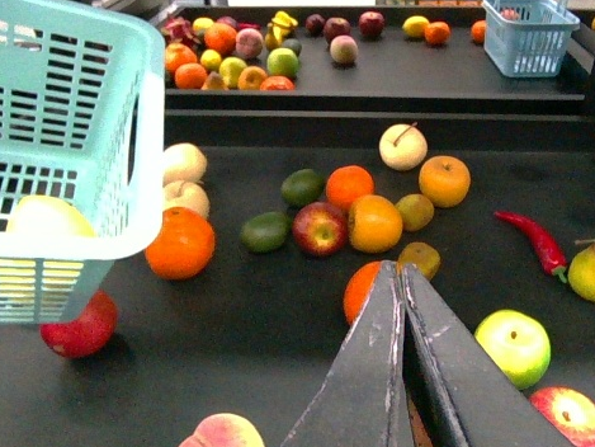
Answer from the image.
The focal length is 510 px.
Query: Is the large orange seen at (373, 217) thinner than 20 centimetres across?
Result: Yes
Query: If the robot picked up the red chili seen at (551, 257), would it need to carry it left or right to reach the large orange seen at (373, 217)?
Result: Left
